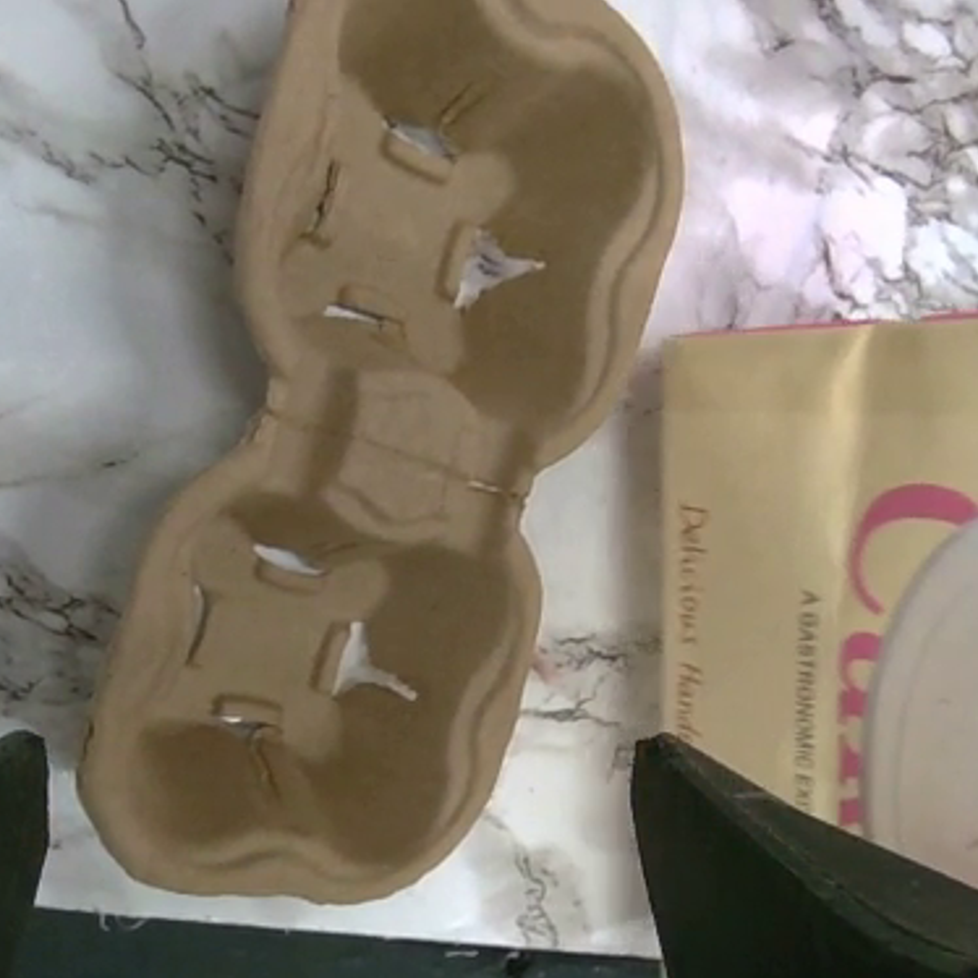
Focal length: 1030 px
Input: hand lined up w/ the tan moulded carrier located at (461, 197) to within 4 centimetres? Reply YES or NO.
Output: YES.
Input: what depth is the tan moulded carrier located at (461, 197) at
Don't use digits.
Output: Twenty-six centimetres.
